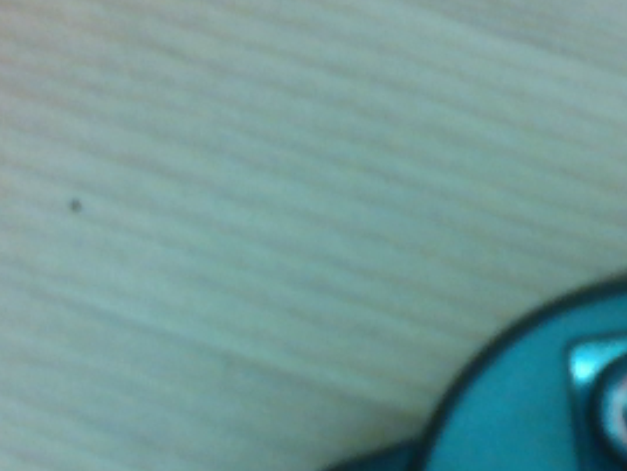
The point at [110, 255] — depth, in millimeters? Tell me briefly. Roughly 178 mm.
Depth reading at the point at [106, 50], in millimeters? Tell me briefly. Estimated at 181 mm.
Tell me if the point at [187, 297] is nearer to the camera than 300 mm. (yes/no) yes
